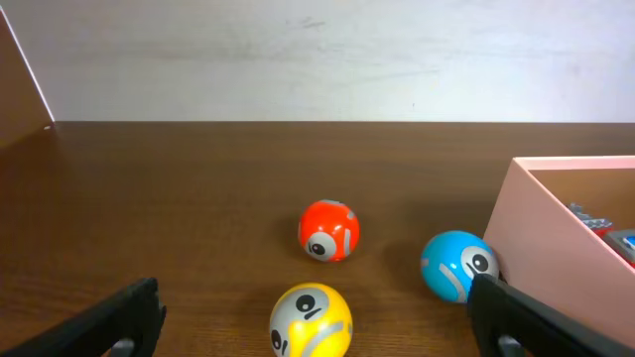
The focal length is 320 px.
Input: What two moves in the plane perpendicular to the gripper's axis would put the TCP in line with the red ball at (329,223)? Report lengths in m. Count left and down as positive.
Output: (-0.010, 0.092)
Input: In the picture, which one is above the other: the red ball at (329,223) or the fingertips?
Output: the red ball at (329,223)
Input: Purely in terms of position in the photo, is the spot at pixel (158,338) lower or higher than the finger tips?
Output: lower
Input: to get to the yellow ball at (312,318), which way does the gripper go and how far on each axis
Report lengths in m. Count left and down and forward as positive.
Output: (0.004, 0.096, 0.073)
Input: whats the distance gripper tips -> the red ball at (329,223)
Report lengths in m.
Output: 0.196
